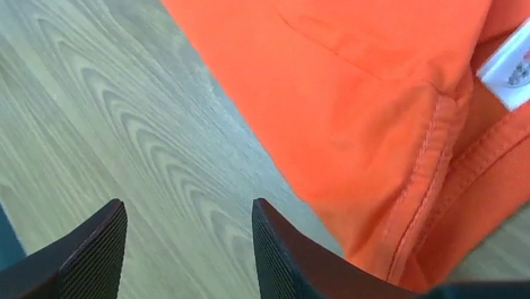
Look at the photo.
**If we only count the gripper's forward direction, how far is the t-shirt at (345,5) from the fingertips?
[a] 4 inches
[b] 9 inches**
a

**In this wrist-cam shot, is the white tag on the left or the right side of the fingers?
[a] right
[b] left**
a

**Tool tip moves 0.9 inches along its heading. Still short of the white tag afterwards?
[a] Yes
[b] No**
a

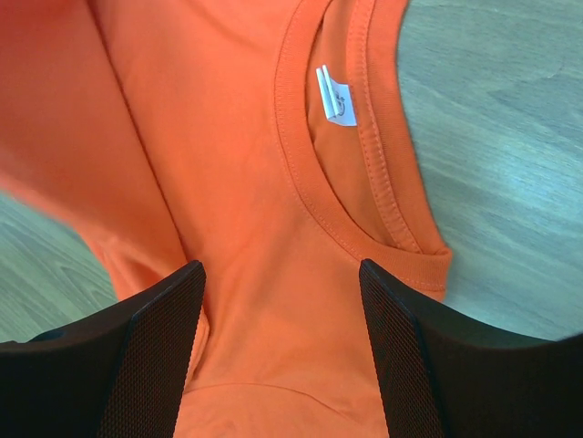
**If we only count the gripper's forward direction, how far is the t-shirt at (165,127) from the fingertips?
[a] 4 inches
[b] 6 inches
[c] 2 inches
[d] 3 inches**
b

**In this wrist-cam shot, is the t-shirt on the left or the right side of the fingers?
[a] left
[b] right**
a

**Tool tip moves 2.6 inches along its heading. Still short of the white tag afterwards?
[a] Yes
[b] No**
a

